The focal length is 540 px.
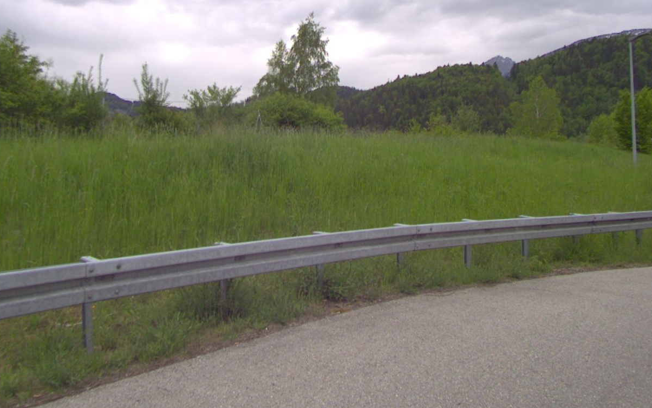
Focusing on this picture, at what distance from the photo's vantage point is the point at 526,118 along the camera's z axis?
61393 mm

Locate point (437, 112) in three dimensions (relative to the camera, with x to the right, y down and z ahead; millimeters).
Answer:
(8625, -6942, 43304)

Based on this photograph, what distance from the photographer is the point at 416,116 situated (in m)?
42.8

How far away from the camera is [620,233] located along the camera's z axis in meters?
10.1

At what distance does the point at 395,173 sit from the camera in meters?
12.5

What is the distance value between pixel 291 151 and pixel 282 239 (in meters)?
4.54

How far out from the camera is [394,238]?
645 cm

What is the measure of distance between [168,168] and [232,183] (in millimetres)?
1271

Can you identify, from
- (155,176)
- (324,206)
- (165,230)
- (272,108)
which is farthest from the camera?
(272,108)

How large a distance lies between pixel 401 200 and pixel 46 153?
20.8 ft

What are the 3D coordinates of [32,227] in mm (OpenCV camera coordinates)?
(-3355, 275, 5814)

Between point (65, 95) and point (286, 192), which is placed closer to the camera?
point (286, 192)

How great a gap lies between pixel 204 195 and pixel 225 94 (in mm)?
11160

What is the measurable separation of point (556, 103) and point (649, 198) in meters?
49.7

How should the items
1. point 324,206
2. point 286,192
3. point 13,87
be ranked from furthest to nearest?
point 13,87, point 286,192, point 324,206

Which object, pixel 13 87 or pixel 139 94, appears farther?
pixel 139 94

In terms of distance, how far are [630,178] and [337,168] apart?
11.5 m

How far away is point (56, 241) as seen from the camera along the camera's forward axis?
6189 mm

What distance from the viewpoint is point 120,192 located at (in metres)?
7.59

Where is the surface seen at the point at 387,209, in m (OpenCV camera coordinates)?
(0.96, 0.08, 8.95)

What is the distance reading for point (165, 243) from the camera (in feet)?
22.7

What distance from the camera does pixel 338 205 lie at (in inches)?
381

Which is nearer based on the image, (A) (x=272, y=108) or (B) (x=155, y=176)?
(B) (x=155, y=176)
